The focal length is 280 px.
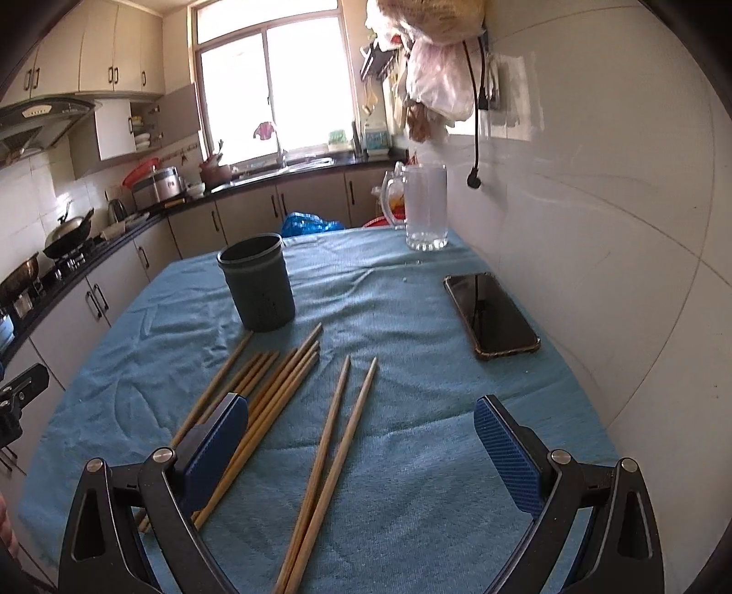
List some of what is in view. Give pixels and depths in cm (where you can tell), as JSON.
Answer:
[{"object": "black phone", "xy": [492, 315], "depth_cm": 31.0}, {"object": "glass mug", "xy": [426, 208]}]

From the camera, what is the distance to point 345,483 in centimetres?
18.2

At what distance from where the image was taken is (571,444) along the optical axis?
0.17m

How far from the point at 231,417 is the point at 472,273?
1.319ft

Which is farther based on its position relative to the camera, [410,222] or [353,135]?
[353,135]

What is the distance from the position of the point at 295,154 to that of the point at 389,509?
80.78 inches

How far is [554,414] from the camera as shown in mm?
198

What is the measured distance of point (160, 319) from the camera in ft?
1.30

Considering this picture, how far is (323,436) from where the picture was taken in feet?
0.70

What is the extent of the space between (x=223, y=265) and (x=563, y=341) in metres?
0.54

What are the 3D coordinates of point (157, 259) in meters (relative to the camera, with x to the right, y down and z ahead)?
(-1.133, -0.315, 1.248)

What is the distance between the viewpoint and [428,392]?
24.4cm

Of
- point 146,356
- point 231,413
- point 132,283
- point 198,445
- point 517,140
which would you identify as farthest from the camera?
point 132,283

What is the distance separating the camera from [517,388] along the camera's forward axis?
23.0 cm

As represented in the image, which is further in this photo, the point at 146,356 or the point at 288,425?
the point at 146,356

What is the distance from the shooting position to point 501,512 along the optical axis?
143mm

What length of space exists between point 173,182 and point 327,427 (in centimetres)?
180.6

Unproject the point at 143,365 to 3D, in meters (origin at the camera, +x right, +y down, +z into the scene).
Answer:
(-0.303, 0.069, 0.303)
